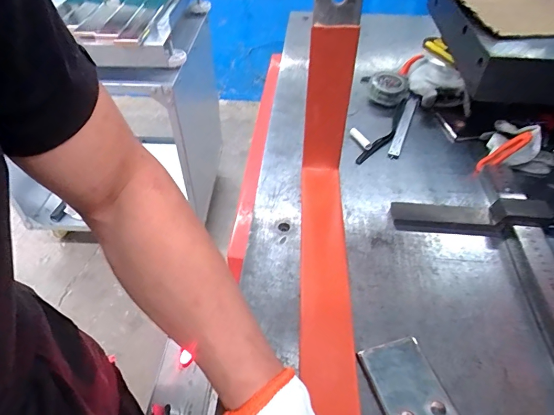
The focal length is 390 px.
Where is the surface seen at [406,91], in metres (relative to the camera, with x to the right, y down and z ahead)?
(0.214, -0.191, 0.650)

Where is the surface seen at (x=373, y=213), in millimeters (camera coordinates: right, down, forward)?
(122, 7, 497)

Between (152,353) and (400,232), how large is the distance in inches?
46.76

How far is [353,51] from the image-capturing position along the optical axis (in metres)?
0.44

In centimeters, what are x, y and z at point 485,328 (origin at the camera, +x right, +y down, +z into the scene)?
(20.5, 11.9, 38.9)

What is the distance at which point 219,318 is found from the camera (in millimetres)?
285

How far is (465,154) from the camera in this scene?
57.4 centimetres

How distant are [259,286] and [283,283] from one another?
25mm

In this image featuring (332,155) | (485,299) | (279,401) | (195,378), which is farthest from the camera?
(332,155)

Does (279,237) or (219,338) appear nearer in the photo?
(219,338)

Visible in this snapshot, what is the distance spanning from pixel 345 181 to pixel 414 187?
0.09 meters

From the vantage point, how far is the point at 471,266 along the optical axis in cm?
43.5

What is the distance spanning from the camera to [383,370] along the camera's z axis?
13.73 inches

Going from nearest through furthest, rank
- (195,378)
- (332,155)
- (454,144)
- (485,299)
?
(485,299), (195,378), (332,155), (454,144)

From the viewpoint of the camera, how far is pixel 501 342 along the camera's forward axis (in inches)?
14.94

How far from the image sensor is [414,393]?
33.6 centimetres

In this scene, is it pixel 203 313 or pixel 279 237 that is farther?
pixel 279 237

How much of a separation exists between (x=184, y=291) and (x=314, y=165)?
0.30 meters

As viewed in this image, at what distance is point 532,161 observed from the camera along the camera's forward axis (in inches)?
21.45

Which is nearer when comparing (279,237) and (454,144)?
(279,237)

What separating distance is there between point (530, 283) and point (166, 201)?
37.4 cm

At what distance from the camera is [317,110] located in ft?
1.62

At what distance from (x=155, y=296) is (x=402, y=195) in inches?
13.72
